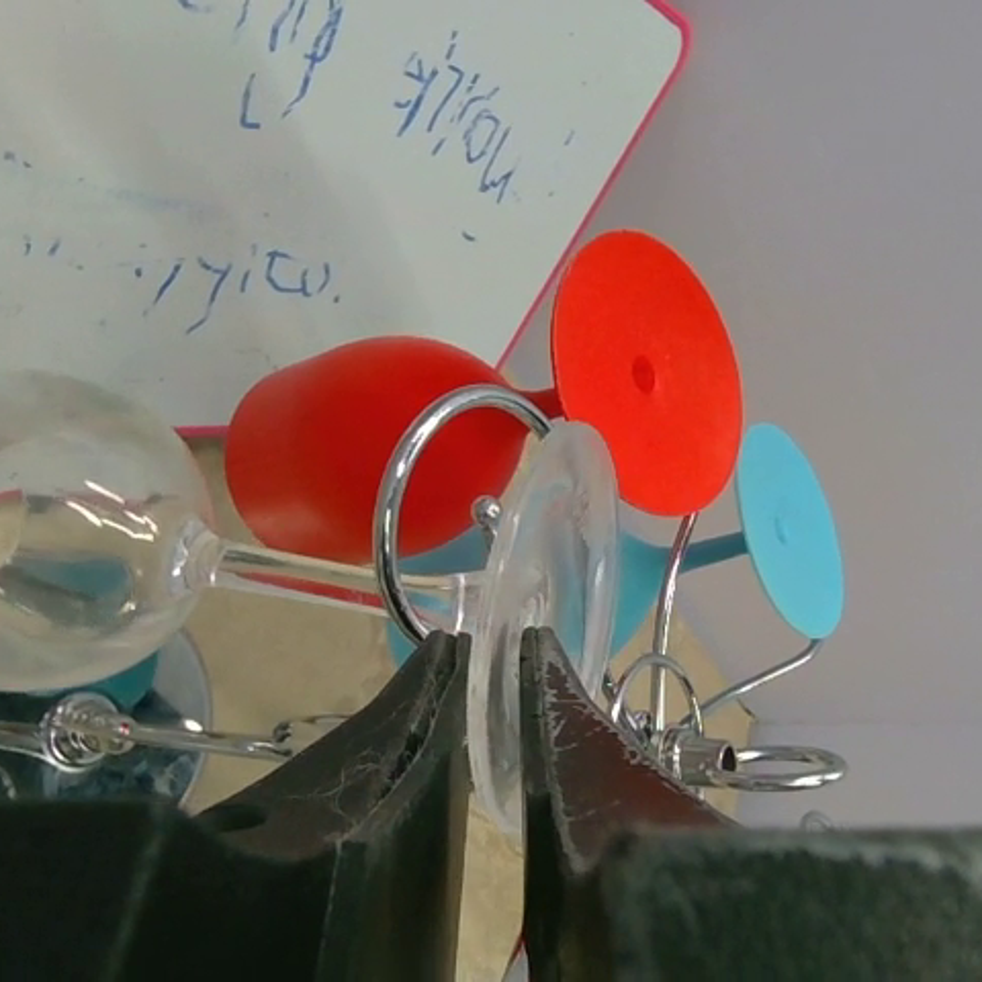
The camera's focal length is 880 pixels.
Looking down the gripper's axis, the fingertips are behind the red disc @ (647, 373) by 9 centimetres.
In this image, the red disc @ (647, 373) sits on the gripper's right.
